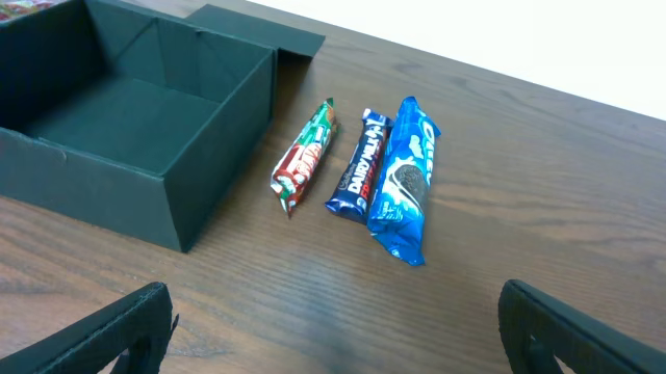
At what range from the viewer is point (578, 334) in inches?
2.59

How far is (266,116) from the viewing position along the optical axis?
0.34 metres

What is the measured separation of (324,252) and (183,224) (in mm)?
105

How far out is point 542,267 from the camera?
11.53 inches

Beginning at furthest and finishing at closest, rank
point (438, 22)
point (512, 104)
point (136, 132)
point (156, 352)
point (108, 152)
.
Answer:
1. point (438, 22)
2. point (512, 104)
3. point (136, 132)
4. point (108, 152)
5. point (156, 352)

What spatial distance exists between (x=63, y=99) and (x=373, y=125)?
302mm

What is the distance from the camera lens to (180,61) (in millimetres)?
341

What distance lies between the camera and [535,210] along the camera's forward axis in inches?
13.47

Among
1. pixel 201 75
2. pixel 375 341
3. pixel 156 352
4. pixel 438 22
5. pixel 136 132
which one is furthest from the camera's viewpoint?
pixel 438 22

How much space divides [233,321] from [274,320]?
0.085ft

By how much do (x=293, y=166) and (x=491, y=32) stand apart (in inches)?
17.10

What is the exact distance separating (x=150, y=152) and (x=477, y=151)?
13.60 inches

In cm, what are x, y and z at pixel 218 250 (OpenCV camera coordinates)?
(-8.2, 4.8, 24.8)

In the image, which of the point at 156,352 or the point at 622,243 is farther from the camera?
the point at 622,243

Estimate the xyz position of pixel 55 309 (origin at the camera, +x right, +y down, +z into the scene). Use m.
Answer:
(-0.166, 0.075, 0.202)

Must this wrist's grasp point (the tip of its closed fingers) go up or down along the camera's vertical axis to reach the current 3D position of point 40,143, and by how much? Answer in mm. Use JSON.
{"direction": "up", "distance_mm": 59}

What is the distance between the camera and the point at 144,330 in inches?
3.30

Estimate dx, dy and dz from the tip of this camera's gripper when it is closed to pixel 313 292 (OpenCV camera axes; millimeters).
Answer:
(-11, 41, 145)

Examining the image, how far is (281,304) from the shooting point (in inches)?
9.04

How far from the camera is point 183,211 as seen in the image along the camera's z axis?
224mm

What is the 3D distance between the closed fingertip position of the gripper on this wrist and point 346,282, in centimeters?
16.0

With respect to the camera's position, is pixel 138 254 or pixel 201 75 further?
pixel 201 75

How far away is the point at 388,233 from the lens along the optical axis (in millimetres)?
261

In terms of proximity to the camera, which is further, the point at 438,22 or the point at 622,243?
the point at 438,22

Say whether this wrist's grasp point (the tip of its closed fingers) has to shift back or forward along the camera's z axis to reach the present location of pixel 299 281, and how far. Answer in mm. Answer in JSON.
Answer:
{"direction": "forward", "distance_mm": 149}

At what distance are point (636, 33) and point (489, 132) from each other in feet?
0.93

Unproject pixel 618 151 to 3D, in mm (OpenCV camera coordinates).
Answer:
(390, -46, 451)
